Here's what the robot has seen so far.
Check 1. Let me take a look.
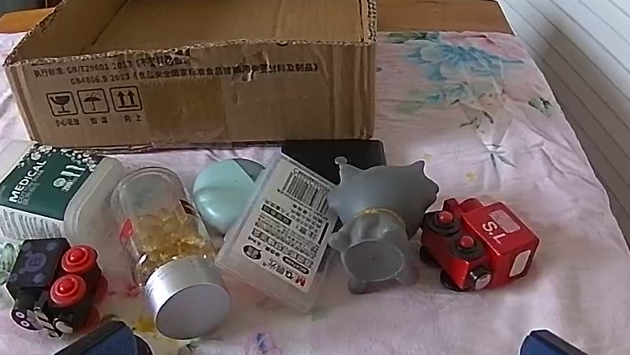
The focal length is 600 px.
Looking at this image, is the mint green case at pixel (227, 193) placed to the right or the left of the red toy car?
Left.
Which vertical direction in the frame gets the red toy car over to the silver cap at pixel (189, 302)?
Down.
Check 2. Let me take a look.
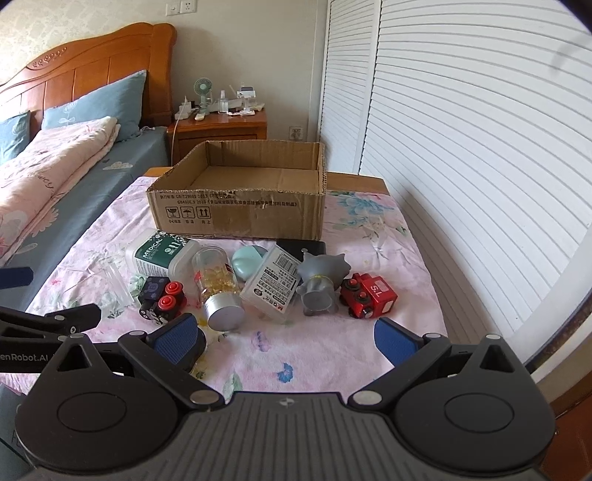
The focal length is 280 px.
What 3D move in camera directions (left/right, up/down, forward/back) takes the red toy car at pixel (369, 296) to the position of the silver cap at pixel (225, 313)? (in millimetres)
Left: 146 millimetres, down: 11 millimetres, back: 29 millimetres.
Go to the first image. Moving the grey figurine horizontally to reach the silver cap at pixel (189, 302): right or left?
Left.
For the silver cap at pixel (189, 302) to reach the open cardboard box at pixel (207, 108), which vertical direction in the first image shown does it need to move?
Up.
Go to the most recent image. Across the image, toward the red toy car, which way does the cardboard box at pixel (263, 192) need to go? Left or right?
Right.
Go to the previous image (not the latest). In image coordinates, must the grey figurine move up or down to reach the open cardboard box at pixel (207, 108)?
Up.
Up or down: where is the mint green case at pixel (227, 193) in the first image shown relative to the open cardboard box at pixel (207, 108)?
Down.
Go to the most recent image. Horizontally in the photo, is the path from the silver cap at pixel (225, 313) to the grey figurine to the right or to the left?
Right.
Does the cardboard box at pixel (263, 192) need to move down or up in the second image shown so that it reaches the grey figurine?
Down.
